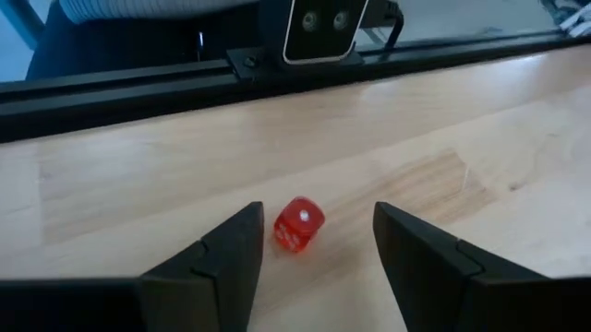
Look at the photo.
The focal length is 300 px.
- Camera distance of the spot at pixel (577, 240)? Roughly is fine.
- Roughly 14 centimetres.
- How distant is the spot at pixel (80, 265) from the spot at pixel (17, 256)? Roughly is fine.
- Roughly 2 centimetres.
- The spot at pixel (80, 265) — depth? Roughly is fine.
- Roughly 9 centimetres.
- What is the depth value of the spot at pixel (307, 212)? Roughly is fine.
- Roughly 10 centimetres.
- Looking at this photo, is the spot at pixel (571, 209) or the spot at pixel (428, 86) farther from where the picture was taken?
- The spot at pixel (428, 86).
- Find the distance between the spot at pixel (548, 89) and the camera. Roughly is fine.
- Roughly 22 centimetres.
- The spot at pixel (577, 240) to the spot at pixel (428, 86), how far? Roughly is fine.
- Roughly 11 centimetres.
